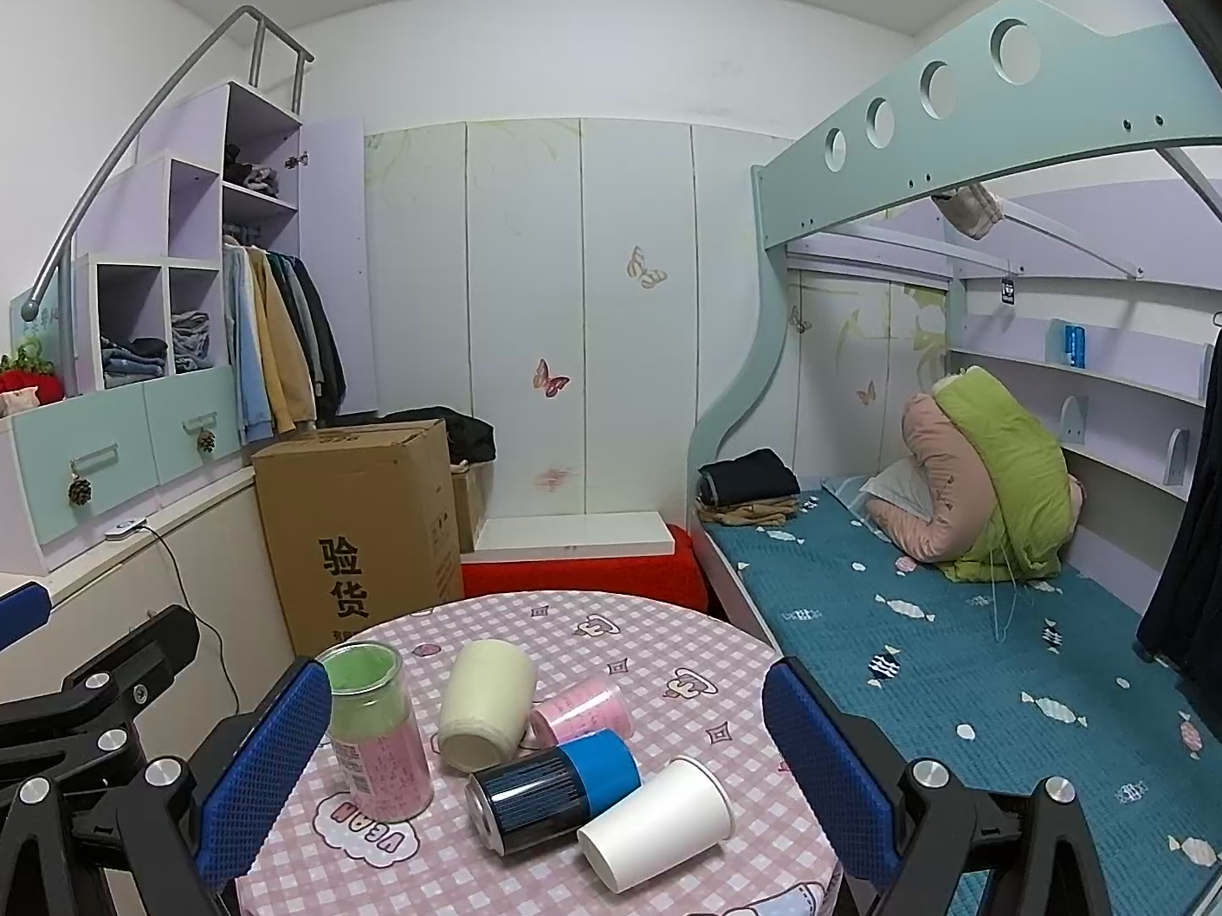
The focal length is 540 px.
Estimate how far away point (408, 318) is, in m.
1.737
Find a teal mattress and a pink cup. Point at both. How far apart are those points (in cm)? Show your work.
Teal mattress: at (902, 645), depth ~ 93.9 cm
Pink cup: at (590, 707), depth ~ 40.4 cm
Difference across the image ~ 74.6 cm
Depth difference = 93.9 - 40.4 = 53.5 cm
Distance = sqrt(difference across the image**2 + depth difference**2) = sqrt(74.6**2 + 53.5**2) = 91.8 cm
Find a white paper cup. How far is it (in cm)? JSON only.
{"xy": [676, 813], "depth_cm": 28.8}
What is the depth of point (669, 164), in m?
1.543
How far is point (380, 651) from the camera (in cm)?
36.1
